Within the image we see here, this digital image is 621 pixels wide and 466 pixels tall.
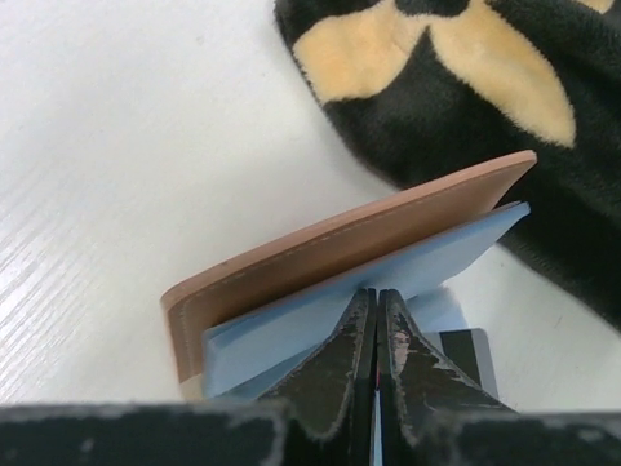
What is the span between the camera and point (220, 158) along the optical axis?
19.8 centimetres

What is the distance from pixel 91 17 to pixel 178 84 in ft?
0.110

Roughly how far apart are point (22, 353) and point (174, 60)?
0.340ft

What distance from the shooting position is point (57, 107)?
0.184 meters

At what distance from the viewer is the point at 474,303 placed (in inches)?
8.72

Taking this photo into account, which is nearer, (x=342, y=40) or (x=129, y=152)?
(x=129, y=152)

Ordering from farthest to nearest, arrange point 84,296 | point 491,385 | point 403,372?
point 84,296
point 491,385
point 403,372

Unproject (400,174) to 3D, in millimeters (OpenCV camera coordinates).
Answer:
(34, -22, 205)

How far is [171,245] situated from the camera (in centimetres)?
18.7

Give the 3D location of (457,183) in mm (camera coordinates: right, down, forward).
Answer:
(36, -12, 133)

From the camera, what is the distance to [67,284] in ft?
0.577

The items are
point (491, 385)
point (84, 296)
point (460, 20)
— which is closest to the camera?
point (491, 385)

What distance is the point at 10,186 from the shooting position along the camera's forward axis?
0.176 meters

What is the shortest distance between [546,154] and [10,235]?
178 mm

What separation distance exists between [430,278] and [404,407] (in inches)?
4.49

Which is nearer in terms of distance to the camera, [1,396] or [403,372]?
[403,372]

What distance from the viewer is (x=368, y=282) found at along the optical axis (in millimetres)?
152

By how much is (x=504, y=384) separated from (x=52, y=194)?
17.7cm

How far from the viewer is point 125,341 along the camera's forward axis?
17.8 cm

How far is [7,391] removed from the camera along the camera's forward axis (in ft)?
0.545

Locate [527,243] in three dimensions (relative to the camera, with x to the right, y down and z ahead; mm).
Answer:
(87, 4, 215)

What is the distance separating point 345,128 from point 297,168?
23 millimetres

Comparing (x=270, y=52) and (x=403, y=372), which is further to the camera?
(x=270, y=52)
